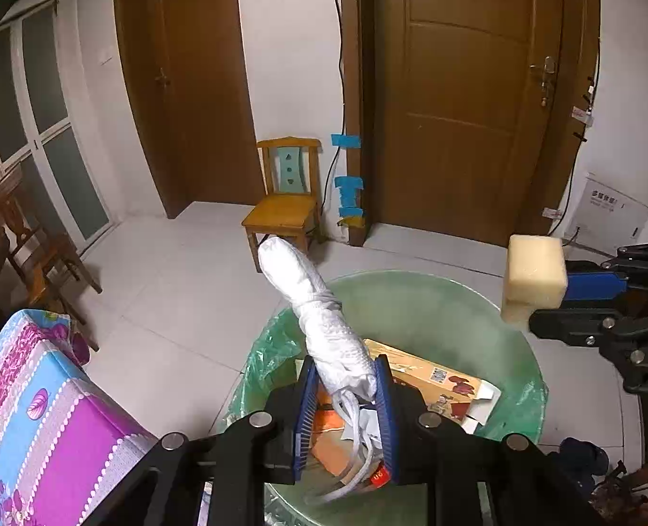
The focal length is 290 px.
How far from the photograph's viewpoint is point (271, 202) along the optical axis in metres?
1.217

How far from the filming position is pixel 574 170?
728mm

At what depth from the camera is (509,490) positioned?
42 mm

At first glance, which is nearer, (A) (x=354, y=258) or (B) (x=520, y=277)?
(B) (x=520, y=277)

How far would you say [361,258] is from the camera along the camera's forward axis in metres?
1.301

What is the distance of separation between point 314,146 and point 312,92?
0.223m

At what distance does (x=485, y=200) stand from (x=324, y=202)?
0.747 m

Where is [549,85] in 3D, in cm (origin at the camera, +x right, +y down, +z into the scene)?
(85.0, -73.2, 72.3)

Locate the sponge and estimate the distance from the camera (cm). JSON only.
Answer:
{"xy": [534, 278], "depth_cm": 11.1}

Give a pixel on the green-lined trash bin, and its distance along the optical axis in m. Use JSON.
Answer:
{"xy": [441, 298], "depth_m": 0.263}

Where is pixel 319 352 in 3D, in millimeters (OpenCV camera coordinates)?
(-2, 33, 105)

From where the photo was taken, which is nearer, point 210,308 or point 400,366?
point 400,366

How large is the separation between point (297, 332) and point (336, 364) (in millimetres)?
142

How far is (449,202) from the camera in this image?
1277 millimetres

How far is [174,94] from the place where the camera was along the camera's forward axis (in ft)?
4.402

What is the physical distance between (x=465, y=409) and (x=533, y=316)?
16.1 cm

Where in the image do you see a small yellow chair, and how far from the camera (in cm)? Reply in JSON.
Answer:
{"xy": [288, 202], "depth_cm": 120.3}

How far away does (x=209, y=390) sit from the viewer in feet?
2.935

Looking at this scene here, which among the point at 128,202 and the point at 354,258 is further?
the point at 128,202

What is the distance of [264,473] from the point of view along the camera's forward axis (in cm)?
6.0
